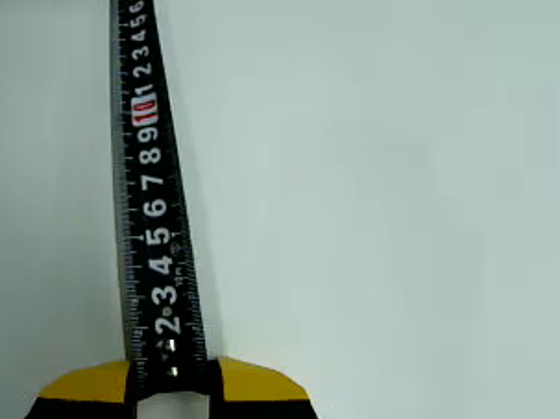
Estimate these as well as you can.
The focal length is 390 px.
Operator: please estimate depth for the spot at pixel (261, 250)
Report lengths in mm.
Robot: 139 mm
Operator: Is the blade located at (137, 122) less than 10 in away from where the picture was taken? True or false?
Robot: true
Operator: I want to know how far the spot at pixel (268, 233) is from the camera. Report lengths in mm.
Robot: 142 mm
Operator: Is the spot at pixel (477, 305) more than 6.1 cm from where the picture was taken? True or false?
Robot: true
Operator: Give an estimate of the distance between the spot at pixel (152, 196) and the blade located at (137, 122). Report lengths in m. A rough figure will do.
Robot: 0.03 m
